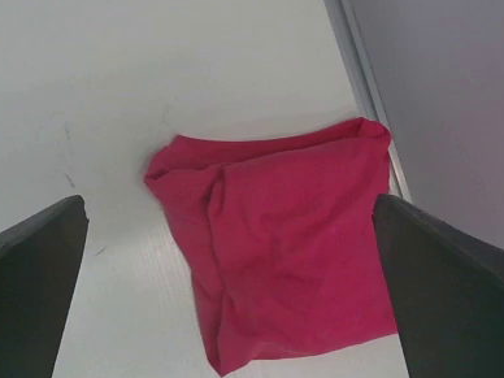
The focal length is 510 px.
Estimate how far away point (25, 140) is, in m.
0.44
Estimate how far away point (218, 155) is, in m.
0.47
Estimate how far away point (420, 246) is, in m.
0.12
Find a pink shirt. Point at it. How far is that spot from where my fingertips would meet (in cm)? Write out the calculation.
Where the fingertips would meet: at (228, 208), depth ≈ 14.9 cm
Pink shirt: at (283, 246), depth ≈ 44.8 cm
Ahead = object depth - fingertip depth = 44.8 - 14.9 = 29.9 cm
Right of the fingertips ≈ 4.6 cm
Down from the fingertips ≈ 6.9 cm
Straight-line distance = sqrt(ahead^2 + right^2 + down^2) = sqrt(29.9^2 + 4.6^2 + 6.9^2) = 31.0 cm
